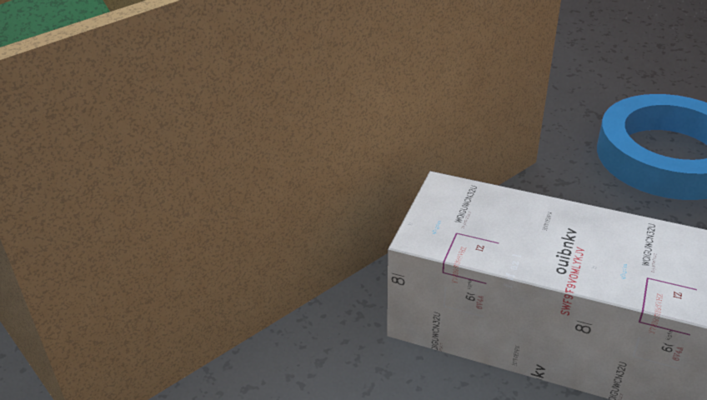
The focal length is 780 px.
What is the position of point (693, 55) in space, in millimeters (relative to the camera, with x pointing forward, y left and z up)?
(739, -322, 137)

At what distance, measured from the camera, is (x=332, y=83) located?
417 millimetres

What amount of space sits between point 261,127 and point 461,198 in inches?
5.20

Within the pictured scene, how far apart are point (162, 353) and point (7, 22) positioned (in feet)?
0.758

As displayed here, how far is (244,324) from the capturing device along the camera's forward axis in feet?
1.523

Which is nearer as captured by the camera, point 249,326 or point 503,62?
point 249,326

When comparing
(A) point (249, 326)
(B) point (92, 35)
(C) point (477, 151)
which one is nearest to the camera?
(B) point (92, 35)

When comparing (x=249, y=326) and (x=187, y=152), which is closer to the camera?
(x=187, y=152)

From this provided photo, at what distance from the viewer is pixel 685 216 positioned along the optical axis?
1.821 ft

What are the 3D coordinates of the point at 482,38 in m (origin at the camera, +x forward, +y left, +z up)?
(0.487, -0.080, 0.101)

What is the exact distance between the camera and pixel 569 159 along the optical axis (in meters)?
0.612

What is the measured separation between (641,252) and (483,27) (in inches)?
6.54

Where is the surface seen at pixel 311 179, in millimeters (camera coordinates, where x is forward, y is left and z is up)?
(443, 24, 12)

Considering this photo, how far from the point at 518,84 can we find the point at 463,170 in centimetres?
7.0

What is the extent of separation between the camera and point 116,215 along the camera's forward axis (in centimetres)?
36.4

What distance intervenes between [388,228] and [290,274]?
0.081 m

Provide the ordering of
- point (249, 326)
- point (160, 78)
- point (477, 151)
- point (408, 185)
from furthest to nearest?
point (477, 151) → point (408, 185) → point (249, 326) → point (160, 78)

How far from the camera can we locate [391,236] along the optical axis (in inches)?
20.61

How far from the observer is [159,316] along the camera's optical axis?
414 millimetres

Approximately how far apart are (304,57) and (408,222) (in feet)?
0.370

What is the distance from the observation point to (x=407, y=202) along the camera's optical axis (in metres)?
0.517

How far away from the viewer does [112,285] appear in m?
0.382
